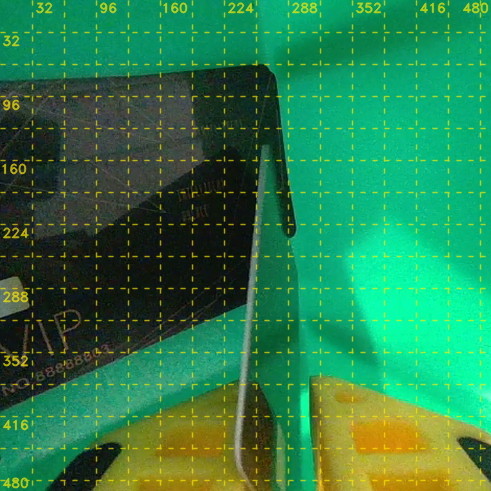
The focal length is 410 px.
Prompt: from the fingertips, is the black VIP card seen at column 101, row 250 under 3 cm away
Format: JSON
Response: {"answer": false}

